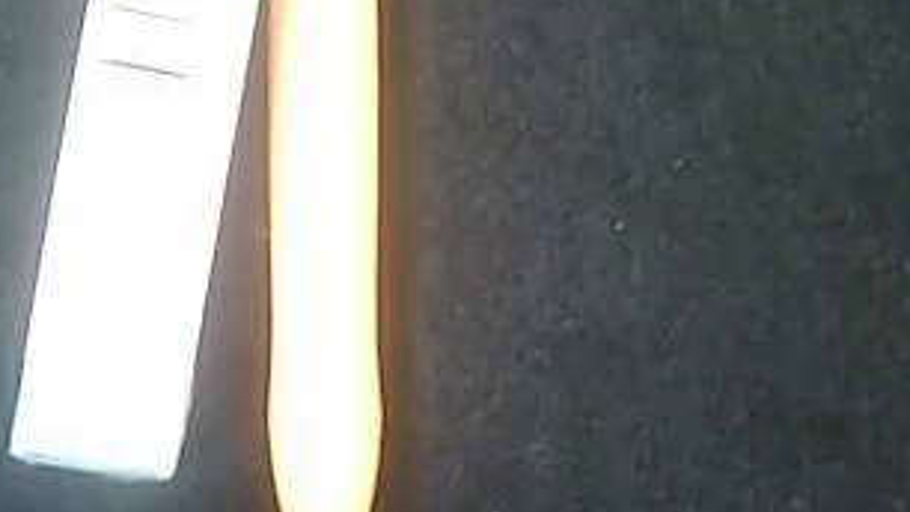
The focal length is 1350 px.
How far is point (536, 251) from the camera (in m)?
0.152
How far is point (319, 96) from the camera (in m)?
0.144
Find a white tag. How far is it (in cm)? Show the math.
Pixel: (138, 194)
Edge pixels: (64, 142), (228, 170)
Size in the image = √((228 − 64)² + (170 − 142)²) = 166 px
Physical size ≈ 1.8 cm
Distance from the camera = focal length × physical size / size in the image = 1350 × 1.8 / 166 = 14.6 cm
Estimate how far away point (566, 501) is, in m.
0.150
